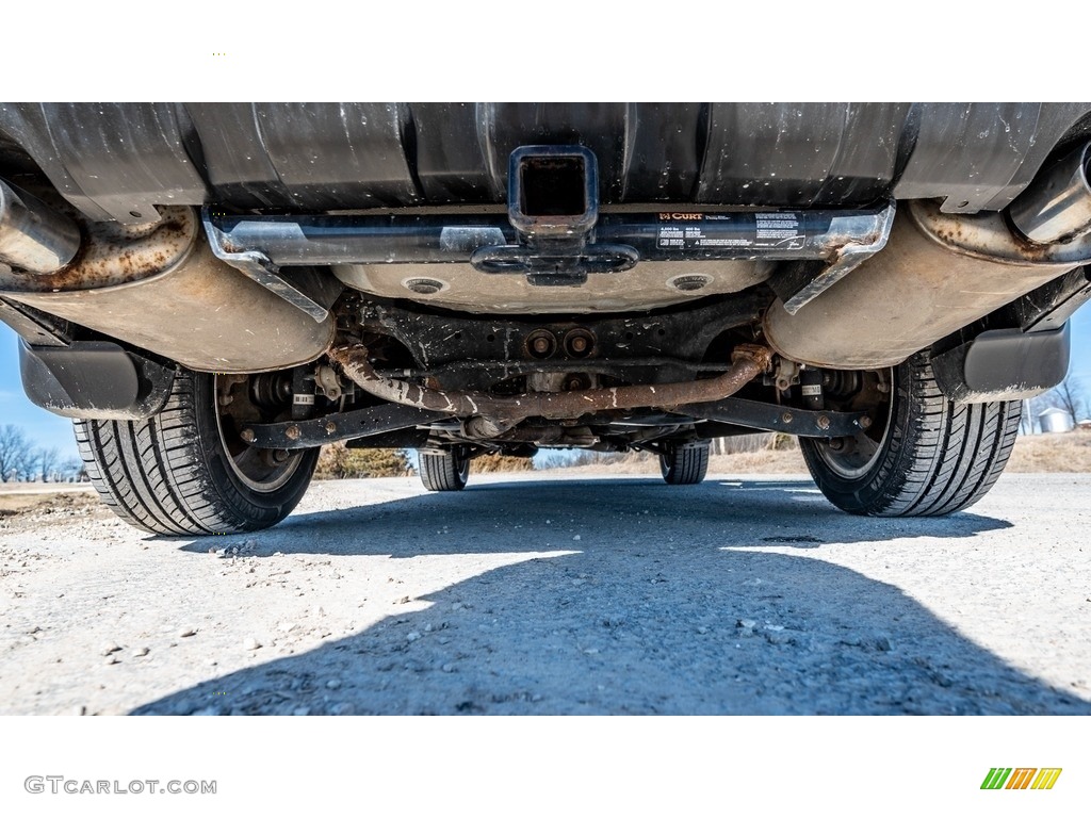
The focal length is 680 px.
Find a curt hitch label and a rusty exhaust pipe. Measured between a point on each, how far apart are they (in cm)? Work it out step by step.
Curt hitch label: pixel (730, 230), depth: about 82.8 cm
Rusty exhaust pipe: pixel (552, 403), depth: about 130.2 cm
Gap across the image: about 29.7 cm
Depth gap = 130.2 - 82.8 = 47.4 cm
Straight-line distance = sqrt(gap across the image^2 + depth gap^2) = sqrt(29.7^2 + 47.4^2) = 55.9 cm
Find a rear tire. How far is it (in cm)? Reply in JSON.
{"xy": [190, 467], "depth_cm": 134.6}
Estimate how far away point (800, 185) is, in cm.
80.4
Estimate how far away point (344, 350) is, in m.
1.23
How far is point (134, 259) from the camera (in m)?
0.87
